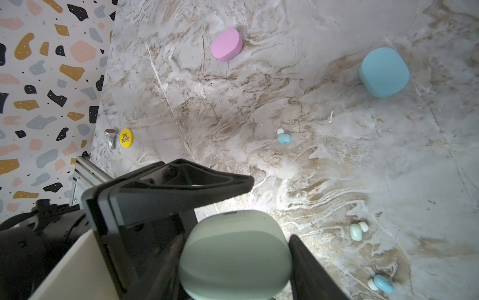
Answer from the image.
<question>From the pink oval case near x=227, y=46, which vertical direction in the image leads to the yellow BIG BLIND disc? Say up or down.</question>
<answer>down</answer>
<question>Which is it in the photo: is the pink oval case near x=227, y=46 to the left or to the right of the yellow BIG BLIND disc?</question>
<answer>right</answer>
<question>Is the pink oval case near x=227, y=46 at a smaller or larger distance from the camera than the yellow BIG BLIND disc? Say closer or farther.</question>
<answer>closer</answer>
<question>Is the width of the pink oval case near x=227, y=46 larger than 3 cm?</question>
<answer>Yes</answer>
